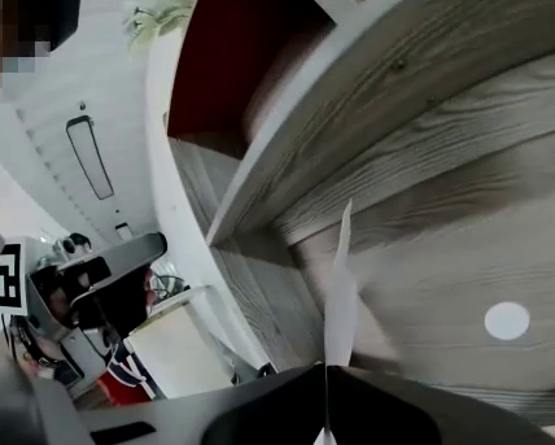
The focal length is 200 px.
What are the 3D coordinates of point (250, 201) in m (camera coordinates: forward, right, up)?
(0.212, -0.028, 0.022)

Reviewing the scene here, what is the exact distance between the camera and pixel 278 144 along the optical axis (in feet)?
0.421

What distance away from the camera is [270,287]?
1.052 feet

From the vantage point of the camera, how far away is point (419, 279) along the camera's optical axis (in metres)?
0.169

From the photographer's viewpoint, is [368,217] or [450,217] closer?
[450,217]

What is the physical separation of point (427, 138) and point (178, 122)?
0.362 m

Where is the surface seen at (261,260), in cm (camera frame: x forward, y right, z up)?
(33.3, -2.9, -6.3)

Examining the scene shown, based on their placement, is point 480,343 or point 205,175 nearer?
point 480,343

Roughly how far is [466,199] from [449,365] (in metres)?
0.209

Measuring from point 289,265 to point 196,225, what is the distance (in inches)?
6.74

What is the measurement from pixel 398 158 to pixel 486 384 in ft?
0.961

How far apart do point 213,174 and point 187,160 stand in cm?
5.1

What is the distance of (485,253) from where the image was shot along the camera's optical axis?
0.110m

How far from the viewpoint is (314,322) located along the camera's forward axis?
0.326 meters

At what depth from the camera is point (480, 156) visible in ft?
0.342

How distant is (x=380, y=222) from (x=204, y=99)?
1.063 feet

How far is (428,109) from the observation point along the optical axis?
0.426 feet

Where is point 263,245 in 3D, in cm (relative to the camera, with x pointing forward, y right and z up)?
(34.4, -2.4, -4.0)

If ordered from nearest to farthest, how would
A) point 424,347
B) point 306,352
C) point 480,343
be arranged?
point 480,343, point 424,347, point 306,352

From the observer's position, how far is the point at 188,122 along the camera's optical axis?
1.111 feet

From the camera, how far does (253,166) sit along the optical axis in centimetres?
14.2

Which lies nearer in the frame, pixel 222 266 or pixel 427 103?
pixel 427 103

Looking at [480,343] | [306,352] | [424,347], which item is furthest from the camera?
[306,352]
